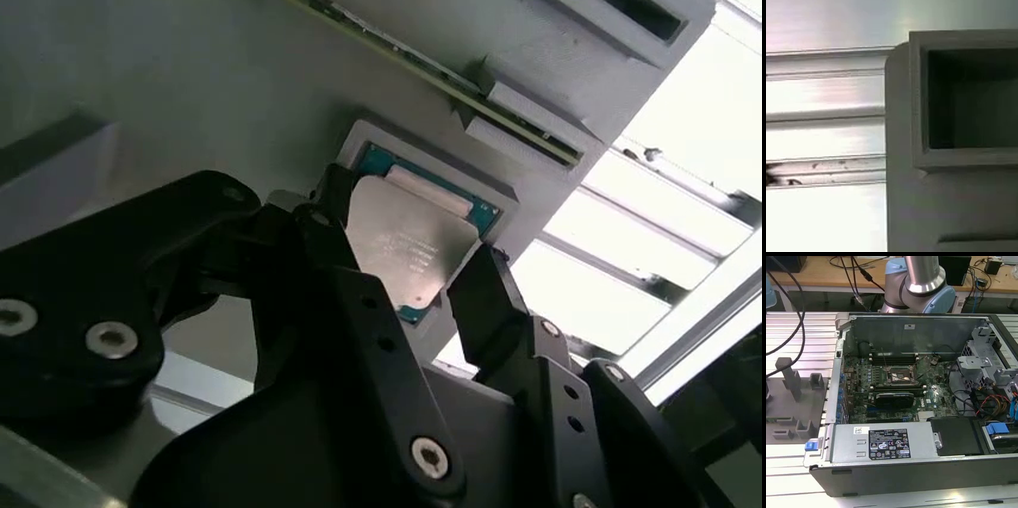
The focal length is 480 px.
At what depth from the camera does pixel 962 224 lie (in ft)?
0.545

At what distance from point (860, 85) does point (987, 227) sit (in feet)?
0.230

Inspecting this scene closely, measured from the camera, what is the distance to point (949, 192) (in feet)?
0.553

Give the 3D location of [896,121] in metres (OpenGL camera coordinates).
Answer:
(0.002, 0.001, -0.176)

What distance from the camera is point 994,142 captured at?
0.168m

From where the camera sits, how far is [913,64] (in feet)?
0.451

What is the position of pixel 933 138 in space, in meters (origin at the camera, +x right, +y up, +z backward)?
(0.012, -0.004, -0.140)

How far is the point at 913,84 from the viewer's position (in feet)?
0.449

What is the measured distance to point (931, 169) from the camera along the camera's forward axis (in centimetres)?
13.8

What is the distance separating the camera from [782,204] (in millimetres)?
185

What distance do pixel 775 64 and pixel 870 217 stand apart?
0.068m

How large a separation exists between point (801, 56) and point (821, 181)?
47mm

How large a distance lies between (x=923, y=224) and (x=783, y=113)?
67 millimetres

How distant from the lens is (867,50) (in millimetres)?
185

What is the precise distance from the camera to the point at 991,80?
17.1 centimetres

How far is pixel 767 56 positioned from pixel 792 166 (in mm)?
42

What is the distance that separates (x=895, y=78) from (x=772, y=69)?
48 mm

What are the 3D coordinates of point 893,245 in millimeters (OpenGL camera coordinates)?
(1, -42, -170)
